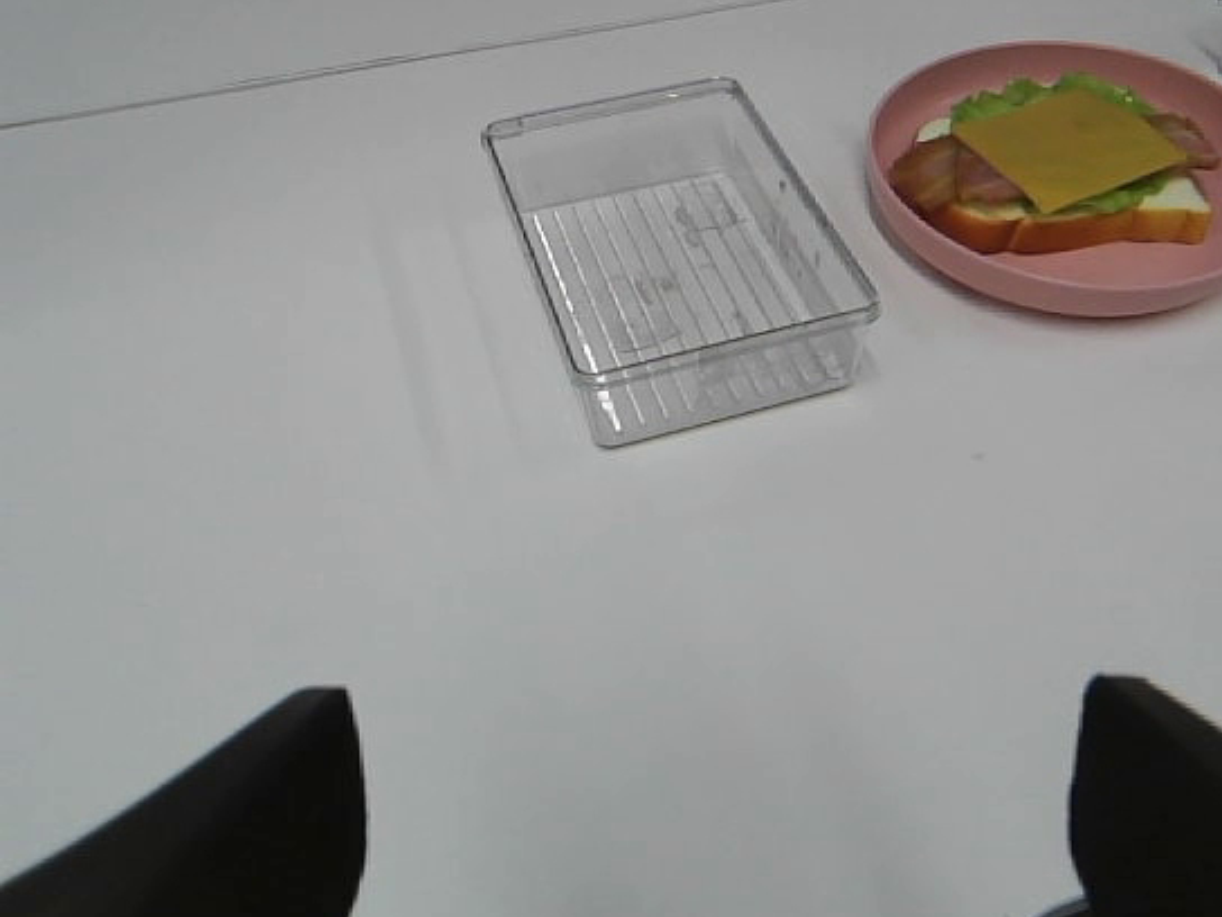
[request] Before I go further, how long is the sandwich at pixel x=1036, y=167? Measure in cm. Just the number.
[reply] 16.6
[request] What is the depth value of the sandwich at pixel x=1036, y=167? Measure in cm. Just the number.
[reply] 54.7
